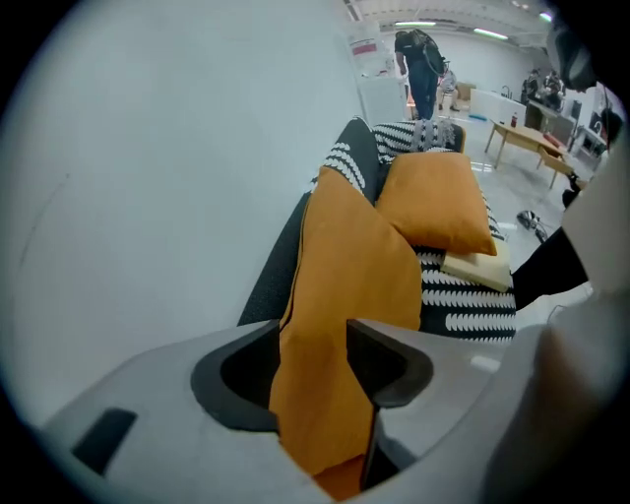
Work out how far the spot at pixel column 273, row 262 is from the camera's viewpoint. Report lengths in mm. I'd say 263 millimeters.
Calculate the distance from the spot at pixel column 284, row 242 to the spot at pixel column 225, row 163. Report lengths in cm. Just about 16.7 centimeters.
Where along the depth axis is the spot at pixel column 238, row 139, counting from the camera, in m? About 0.185 meters from the camera.
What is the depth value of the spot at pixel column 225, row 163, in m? Estimated at 0.178 meters.
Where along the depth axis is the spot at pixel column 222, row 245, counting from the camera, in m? Roughly 0.192 meters.
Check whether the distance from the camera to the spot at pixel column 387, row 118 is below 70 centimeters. Nope.
